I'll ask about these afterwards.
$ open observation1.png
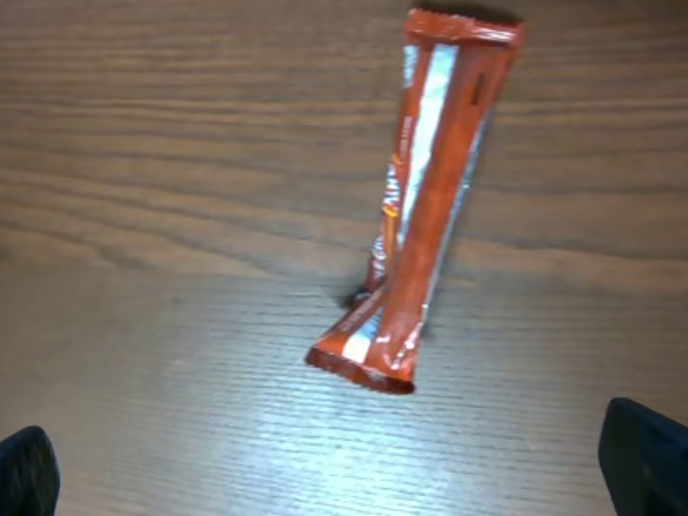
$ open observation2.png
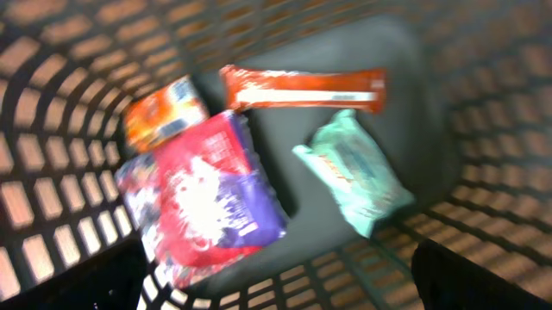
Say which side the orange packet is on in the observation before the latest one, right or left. right
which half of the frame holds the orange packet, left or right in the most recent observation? left
